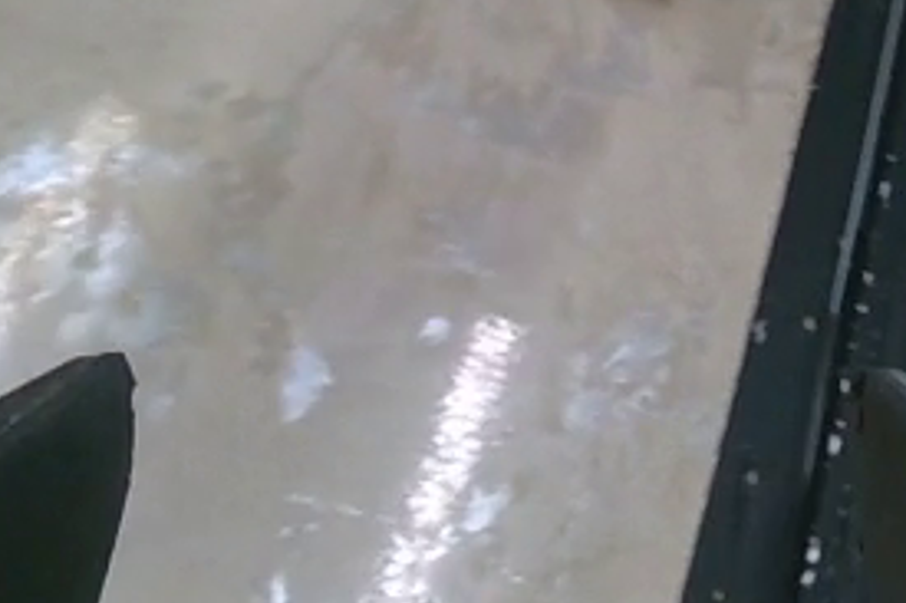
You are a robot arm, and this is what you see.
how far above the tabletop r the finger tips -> 9.5 inches.
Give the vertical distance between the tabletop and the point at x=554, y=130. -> 0.0 inches.
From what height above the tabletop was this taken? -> 14.9 inches.
